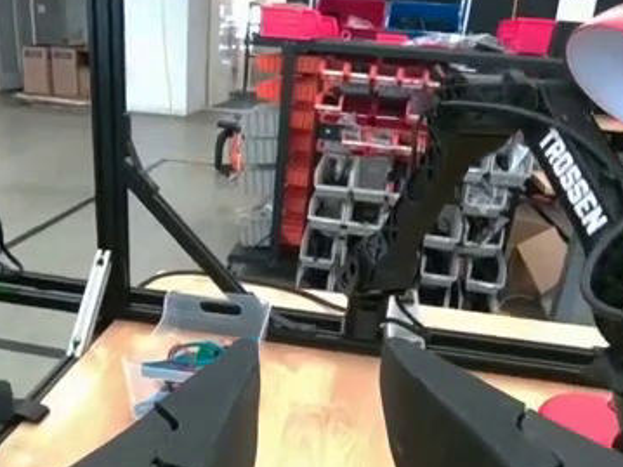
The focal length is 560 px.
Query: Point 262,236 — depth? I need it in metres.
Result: 2.949 metres
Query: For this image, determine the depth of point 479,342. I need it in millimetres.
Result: 801 millimetres
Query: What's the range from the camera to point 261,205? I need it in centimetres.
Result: 295.6 centimetres
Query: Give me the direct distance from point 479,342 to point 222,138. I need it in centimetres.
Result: 425.9 centimetres
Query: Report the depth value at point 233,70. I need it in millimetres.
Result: 5489 millimetres
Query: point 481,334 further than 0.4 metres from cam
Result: Yep
